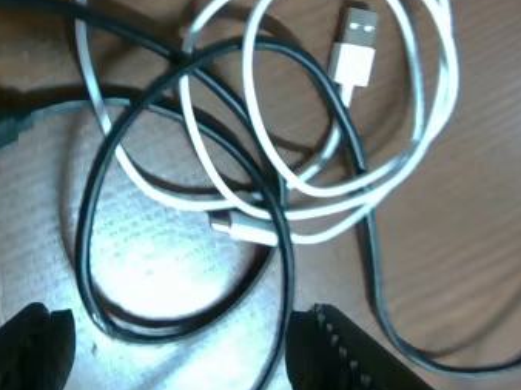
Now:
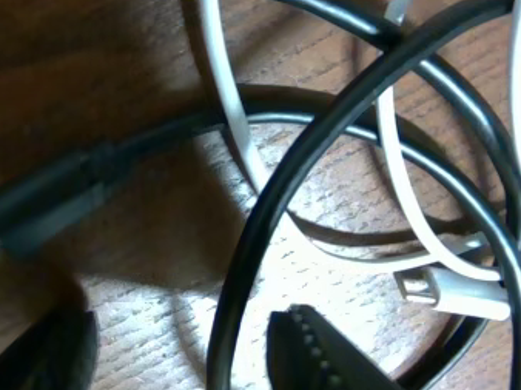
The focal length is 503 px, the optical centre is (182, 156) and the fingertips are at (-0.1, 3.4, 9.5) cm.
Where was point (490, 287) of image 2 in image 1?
[266, 224]
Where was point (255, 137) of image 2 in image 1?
[109, 112]
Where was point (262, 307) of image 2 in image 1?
[120, 232]
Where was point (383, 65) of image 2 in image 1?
[169, 73]
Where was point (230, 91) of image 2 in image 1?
[92, 83]
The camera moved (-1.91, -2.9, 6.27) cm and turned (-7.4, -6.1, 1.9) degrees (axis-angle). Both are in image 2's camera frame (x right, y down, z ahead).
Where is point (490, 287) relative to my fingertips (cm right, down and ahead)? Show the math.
Same point in image 1: (266, 224)
Lens distortion: small
Corrected for the turn = (266, 224) rotated by (7.4, 6.1, -1.9) degrees = (322, 156)
Parallax in x = 322 − 490 = -168 px
Pixels from centre = 322 − 182 = 140 px
Depth = (focal length × move right − pixels from centre × move ahead) ÷ parallax = (503 × (-1.91) − 140 × 6.27) ÷ (-168) = (-960.73 − 877.8) ÷ (-168) = -1838.53 ÷ (-168) = 10.9 cm
Right of the camera = (x − centre x) × depth ÷ focal length = (490 − 182) × 10.9 ÷ 503 = 6.7 cm
Down from the camera = (y − centre y) × depth ÷ focal length = (287 − 156) × 10.9 ÷ 503 = 2.8 cm
From the fingertips = (right, down, depth) − fingertips = (6.7, 2.8, 10.9) − (-0.1, 3.4, 9.5) = (6.8, -0.6, 1.4) cm
Would closing now pinch that exact spot? no
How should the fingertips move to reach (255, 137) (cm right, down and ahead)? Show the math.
Same point in image 1: (109, 112)
Lens distortion: small
Corrected for the turn = (109, 112) rotated by (7.4, 6.1, -1.9) degrees = (160, 48)
Parallax in x = 160 − 255 = -95 px
Pixels from centre = 160 − 182 = -22 px
Depth = (focal length × move right − pixels from centre × move ahead) ÷ parallax = (503 × (-1.91) − (-22) × 6.27) ÷ (-95) = (-960.73 − (-137.94)) ÷ (-95) = -822.79 ÷ (-95) = 8.7 cm
Right of the camera = (x − centre x) × depth ÷ focal length = (255 − 182) × 8.7 ÷ 503 = 1.3 cm
Down from the camera = (y − centre y) × depth ÷ focal length = (137 − 156) × 8.7 ÷ 503 = -0.3 cm
From the fingertips = (right, down, depth) − fingertips = (1.3, -0.3, 8.7) − (-0.1, 3.4, 9.5) = (1.4, -3.7, -0.8) cm
Would closing now pinch that exact spot? no
